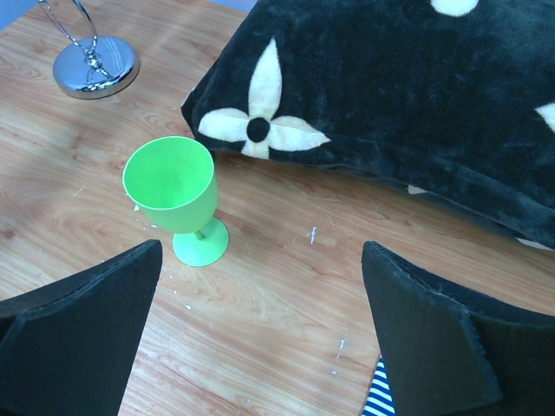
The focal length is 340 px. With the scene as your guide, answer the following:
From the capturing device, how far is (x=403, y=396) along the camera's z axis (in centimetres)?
10.3

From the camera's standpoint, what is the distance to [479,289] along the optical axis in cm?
43.2

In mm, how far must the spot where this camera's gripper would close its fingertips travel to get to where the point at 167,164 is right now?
233

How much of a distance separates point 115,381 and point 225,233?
35.5 centimetres

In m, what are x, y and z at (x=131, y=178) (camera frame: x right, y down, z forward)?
(-0.135, -0.026, 0.317)

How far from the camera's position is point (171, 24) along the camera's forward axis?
0.68 m

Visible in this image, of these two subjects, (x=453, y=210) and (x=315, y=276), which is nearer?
(x=453, y=210)

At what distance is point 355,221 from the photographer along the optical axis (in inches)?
18.75

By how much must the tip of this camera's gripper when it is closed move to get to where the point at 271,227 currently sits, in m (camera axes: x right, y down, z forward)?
(0.002, 0.011, 0.321)

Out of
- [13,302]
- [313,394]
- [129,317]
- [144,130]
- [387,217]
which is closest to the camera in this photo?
[13,302]

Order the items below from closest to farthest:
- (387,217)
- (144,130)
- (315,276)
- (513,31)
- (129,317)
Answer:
(129,317), (513,31), (315,276), (387,217), (144,130)

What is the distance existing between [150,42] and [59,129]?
0.805 feet

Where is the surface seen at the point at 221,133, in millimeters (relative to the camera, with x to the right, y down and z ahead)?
(-61, -82, 386)

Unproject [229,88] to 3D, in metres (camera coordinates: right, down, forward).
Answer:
(-0.052, -0.135, 0.388)

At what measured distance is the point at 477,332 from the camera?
2.59 inches

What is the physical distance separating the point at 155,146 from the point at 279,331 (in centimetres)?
25.4

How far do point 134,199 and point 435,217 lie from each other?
1.311 ft

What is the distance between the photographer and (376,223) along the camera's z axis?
1.559 feet

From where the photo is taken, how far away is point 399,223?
1.560 feet

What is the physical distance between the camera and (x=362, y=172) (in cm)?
41.2

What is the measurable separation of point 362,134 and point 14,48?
691mm

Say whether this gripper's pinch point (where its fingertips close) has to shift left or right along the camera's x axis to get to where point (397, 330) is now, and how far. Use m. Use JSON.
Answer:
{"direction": "right", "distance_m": 0.046}

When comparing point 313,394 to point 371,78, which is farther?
point 313,394

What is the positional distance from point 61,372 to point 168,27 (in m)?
0.74

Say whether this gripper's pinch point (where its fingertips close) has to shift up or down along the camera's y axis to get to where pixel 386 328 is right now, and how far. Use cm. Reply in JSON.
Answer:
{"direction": "down", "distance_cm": 2.4}

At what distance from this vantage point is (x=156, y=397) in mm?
370

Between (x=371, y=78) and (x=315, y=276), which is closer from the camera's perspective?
(x=371, y=78)
